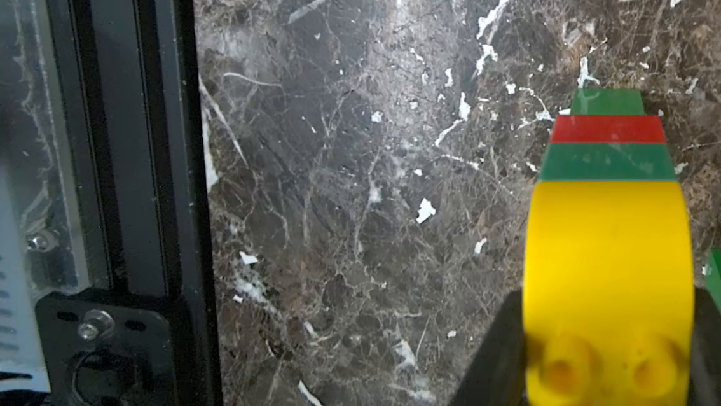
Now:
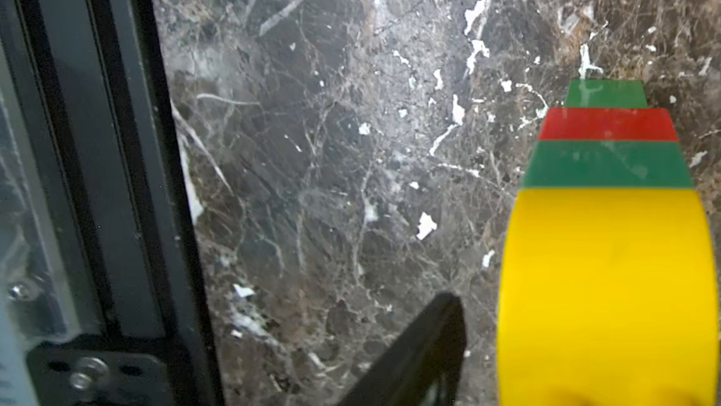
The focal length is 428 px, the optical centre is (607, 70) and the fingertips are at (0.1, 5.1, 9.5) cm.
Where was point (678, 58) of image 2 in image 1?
[667, 76]
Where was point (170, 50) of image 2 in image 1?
[204, 30]
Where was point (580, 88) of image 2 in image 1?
[579, 95]
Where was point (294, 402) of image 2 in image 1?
[285, 368]
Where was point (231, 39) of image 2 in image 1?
[261, 25]
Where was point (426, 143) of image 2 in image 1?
[432, 134]
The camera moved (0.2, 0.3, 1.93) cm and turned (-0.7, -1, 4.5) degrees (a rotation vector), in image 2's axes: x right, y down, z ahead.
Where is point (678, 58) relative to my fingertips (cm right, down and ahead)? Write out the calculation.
Same point in image 1: (667, 76)
Lens distortion: small
With the camera's turn undone = (667, 76) rotated by (0.7, 1, -4.5) degrees = (675, 66)
Shift in y = 66 − 58 = 8 px, too small to triangulate
Depth ≈ 18.8 cm
Right of the camera = (x − centre x) × depth ÷ focal length = (678 − 607) × 18.8 ÷ 428 = 3.1 cm
Down from the camera = (y − centre y) × depth ÷ focal length = (58 − 70) × 18.8 ÷ 428 = -0.5 cm
From the fingertips = (right, down, depth) − fingertips = (3.1, -0.5, 18.8) − (0.1, 5.1, 9.5) = (3.0, -5.6, 9.3) cm
Between the fingers? no
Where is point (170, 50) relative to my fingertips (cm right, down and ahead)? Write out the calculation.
Same point in image 1: (204, 30)
Lens distortion: small
With the camera's turn undone = (204, 30) rotated by (0.7, 1, -4.5) degrees = (216, 56)
Shift in x = 216 − 170 = 46 px
Pixels from centre = 216 − 607 = -391 px
Depth = (focal length × move right − pixels from centre × move ahead) ÷ shift = (428 × 0.2 − (-391) × 1.93) ÷ 46 = (85.6 − (-754.63)) ÷ 46 = 840.23 ÷ 46 = 18.3 cm
Right of the camera = (x − centre x) × depth ÷ focal length = (170 − 607) × 18.3 ÷ 428 = -18.7 cm
Down from the camera = (y − centre y) × depth ÷ focal length = (50 − 70) × 18.3 ÷ 428 = -0.9 cm
From the fingertips = (right, down, depth) − fingertips = (-18.7, -0.9, 18.3) − (0.1, 5.1, 9.5) = (-18.8, -6.0, 8.8) cm
Between the fingers? no
